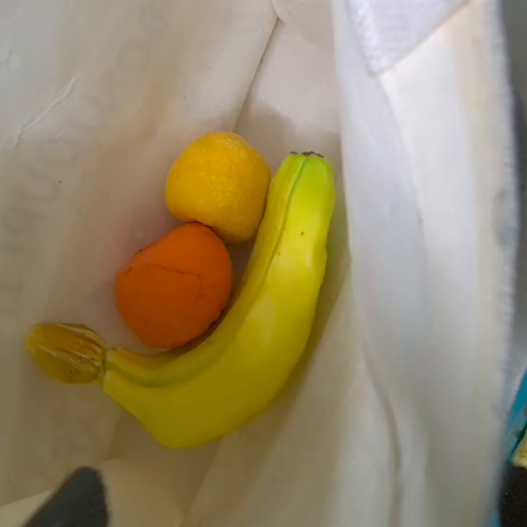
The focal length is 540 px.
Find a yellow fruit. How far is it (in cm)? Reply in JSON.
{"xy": [219, 185], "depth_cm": 29.4}
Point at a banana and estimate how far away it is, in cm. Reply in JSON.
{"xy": [247, 323], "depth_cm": 26.5}
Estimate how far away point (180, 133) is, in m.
0.309
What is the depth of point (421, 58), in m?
0.082
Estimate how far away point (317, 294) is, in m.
0.271
